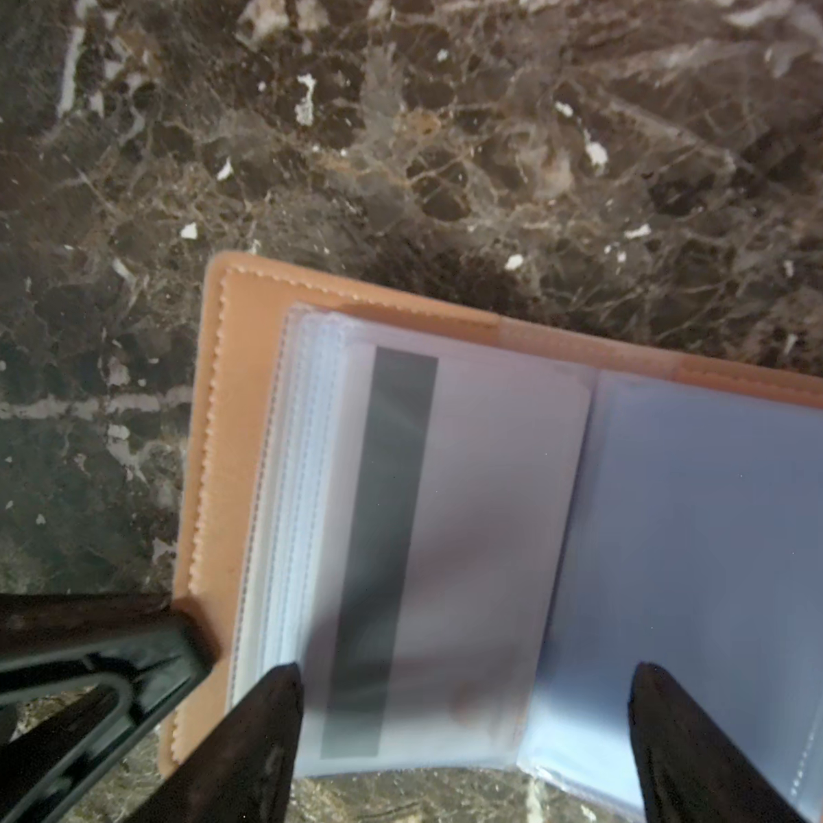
The facing bluish sleeve seen at (735, 535) is to the right of the end effector, true? yes
If I wanted my jaws lined up with the credit card seen at (471, 514), how far would I slide sideways? Measure in cm. I'd say 0.3 centimeters to the right.
I'd like the distance from the camera to the credit card seen at (471, 514). Measure in cm. It's 10.2 centimeters away.
